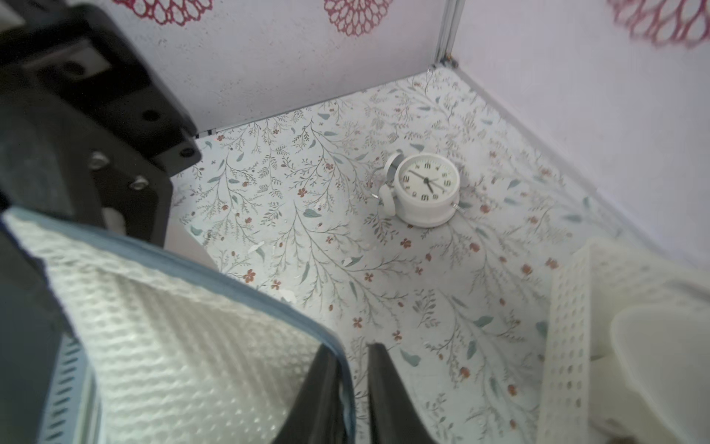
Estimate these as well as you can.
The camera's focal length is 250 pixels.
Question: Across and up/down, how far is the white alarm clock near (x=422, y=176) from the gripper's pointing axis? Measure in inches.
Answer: Right: 4.5 inches, down: 1.6 inches.

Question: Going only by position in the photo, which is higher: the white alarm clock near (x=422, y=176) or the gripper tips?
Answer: The white alarm clock near (x=422, y=176).

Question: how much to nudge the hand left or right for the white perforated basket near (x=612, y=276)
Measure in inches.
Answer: Right: 13.0 inches.

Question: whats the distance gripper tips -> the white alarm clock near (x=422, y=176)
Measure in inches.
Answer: 14.1 inches.

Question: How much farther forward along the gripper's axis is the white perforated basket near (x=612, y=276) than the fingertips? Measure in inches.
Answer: 7.5 inches.

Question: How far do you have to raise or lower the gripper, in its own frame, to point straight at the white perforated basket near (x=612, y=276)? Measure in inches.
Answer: Down: 4.6 inches.

